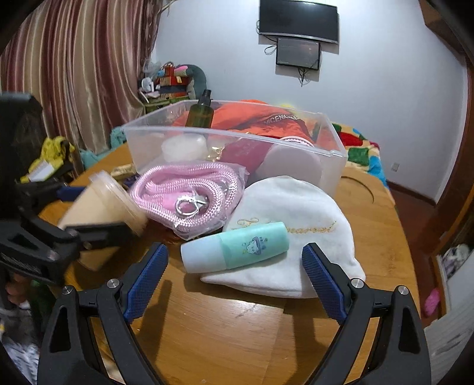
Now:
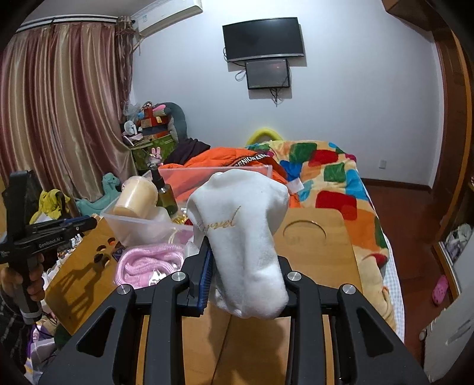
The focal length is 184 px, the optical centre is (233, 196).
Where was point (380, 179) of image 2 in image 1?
[389, 180]
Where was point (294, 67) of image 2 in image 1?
[326, 52]
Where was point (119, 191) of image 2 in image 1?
hidden
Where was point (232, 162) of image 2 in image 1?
[269, 115]
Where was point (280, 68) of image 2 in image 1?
[312, 50]
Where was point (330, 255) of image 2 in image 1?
[380, 213]
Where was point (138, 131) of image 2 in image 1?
[156, 89]
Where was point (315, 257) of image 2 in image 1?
[367, 212]
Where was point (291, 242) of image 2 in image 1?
[342, 193]
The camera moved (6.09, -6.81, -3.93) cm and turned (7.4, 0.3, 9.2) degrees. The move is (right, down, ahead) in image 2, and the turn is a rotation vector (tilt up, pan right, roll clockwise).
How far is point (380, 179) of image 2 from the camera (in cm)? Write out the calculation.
Same point in image 1: (389, 180)
Lens distortion: too large to triangulate
Depth by eye ~ 155.0 cm
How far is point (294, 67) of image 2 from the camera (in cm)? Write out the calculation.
Same point in image 1: (326, 52)
Lens distortion: too large to triangulate
Depth by eye ~ 130.8 cm
